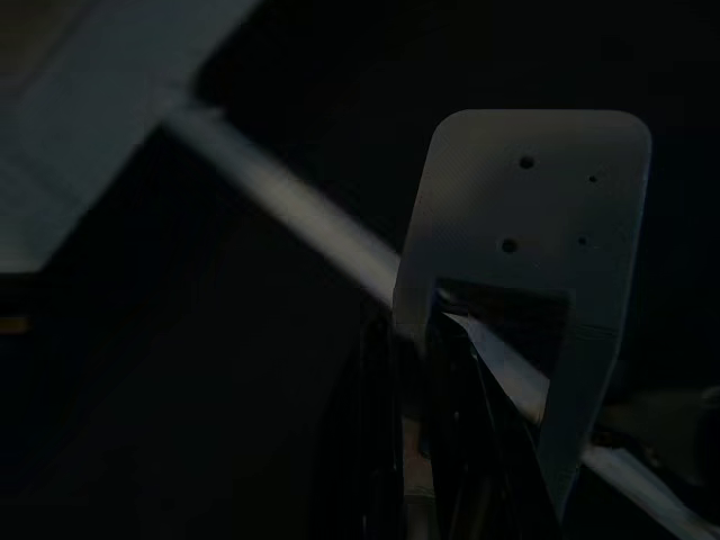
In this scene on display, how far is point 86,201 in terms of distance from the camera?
665 millimetres

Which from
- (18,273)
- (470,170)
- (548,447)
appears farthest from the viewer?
(18,273)

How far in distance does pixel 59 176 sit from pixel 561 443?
776mm

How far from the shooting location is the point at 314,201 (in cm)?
66.0

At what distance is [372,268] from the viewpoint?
26.21 inches

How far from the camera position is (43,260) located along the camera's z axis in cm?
66.4

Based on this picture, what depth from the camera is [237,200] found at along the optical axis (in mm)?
665

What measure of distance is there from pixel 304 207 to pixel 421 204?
56.1cm

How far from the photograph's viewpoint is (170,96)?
665 mm

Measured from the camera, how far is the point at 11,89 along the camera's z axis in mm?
667

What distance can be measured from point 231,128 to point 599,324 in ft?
2.154

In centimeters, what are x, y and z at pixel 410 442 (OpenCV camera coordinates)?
(0.9, 3.6, 9.4)

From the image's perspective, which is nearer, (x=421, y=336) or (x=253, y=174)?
(x=421, y=336)

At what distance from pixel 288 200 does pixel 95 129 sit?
0.306 m

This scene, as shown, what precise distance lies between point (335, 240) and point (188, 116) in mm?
282

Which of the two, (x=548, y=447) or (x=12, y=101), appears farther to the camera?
(x=12, y=101)

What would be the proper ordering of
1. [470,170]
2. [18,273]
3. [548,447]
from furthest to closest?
[18,273] > [470,170] > [548,447]

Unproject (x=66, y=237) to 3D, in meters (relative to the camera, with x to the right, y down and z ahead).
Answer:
(-0.443, -0.042, 0.665)

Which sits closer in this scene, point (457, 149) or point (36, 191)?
point (457, 149)

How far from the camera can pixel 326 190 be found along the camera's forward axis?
66.3cm

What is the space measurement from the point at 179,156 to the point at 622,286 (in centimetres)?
67.8

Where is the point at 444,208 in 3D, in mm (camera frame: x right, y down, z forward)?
(19, -14, 113)

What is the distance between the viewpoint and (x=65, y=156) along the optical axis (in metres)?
0.666
